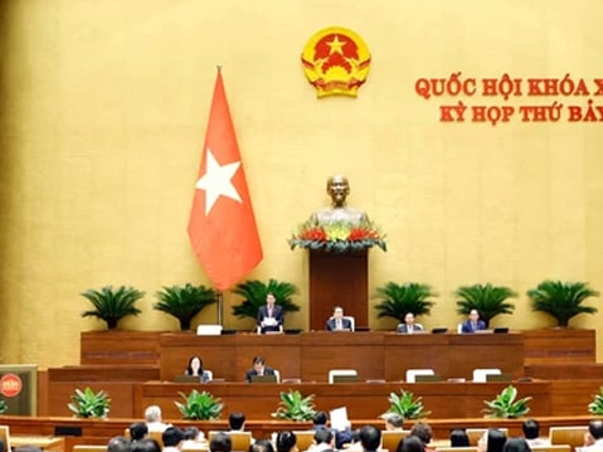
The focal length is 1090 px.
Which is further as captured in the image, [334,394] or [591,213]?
[591,213]

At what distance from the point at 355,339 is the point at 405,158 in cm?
418

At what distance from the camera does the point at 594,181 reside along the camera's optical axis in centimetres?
1591

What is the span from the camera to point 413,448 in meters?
5.69

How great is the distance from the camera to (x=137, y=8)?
639 inches

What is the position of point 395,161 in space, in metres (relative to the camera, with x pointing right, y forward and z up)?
(1.40, 16.04, 0.95)

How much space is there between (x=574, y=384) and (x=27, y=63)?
9.13m

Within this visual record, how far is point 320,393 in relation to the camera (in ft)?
38.7

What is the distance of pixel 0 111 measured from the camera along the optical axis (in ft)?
52.8

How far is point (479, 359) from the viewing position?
12.6m

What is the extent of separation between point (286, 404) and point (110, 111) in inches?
264

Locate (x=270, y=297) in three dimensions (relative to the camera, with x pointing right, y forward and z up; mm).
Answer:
(-409, 14188, -940)

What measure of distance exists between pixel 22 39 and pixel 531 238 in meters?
8.06

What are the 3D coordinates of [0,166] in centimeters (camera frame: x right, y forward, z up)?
(-440, 1605, 86)

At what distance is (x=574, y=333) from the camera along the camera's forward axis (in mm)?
14532

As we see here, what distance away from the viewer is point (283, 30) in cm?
1621

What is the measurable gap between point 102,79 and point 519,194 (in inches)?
252

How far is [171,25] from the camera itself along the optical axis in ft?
53.1

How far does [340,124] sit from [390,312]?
9.86 ft
